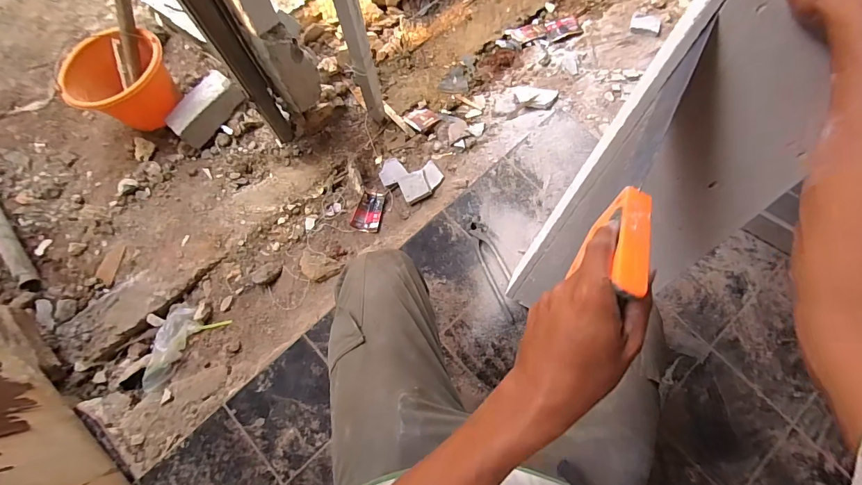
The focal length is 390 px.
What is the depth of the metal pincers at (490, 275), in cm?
83.7
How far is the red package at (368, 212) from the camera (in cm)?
98.9
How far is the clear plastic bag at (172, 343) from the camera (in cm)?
91.7
